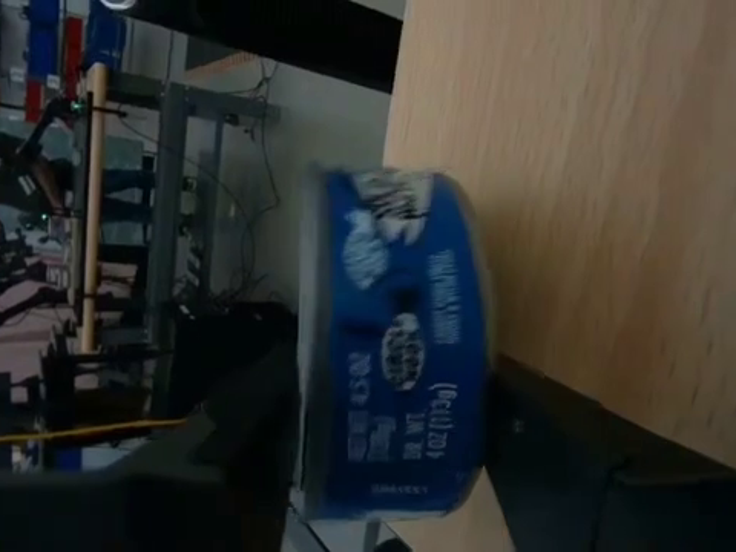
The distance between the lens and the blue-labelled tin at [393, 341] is 8.6cm.
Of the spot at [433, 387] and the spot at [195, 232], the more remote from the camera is the spot at [195, 232].
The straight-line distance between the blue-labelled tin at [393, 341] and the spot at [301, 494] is 3.3cm.
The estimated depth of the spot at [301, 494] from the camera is 9.0cm.
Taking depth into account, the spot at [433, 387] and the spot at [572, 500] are 2.8cm apart.
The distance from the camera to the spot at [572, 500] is 6.8cm.
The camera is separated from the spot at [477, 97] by 12.9cm.
